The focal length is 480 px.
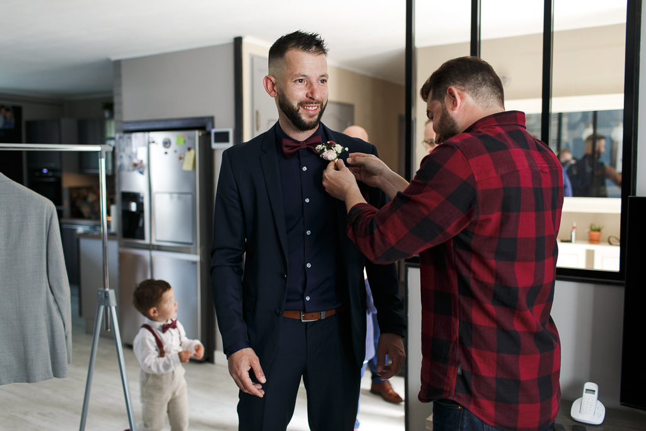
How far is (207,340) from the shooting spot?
4.07 m

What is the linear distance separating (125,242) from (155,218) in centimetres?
47

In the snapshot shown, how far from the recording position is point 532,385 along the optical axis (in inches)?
44.0

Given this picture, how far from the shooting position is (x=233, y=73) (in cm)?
391

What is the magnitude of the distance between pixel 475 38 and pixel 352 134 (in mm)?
1244

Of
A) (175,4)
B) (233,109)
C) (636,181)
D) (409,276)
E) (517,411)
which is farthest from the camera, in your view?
(233,109)

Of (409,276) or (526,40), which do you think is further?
(526,40)

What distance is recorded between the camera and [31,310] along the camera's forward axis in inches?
78.4

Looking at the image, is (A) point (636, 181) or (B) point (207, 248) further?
(B) point (207, 248)

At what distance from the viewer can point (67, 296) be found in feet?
6.85

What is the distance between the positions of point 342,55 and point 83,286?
3423mm

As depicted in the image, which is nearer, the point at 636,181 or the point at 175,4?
the point at 636,181

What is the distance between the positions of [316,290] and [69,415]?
102 inches

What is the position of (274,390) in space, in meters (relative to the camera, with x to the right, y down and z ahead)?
(-0.13, 0.49, 1.35)

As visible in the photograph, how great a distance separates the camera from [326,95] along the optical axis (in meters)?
1.43

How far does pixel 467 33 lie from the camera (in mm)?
4039

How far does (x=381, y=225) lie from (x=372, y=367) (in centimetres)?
260

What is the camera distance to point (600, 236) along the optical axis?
4.28m

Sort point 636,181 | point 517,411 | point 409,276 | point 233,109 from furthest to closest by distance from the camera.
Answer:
1. point 233,109
2. point 409,276
3. point 636,181
4. point 517,411

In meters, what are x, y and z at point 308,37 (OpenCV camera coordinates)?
(-0.04, -0.50, 1.37)

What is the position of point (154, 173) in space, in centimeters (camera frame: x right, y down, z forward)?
(-144, -36, 416)

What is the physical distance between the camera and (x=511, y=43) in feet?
14.2

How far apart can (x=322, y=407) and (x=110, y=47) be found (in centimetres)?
394
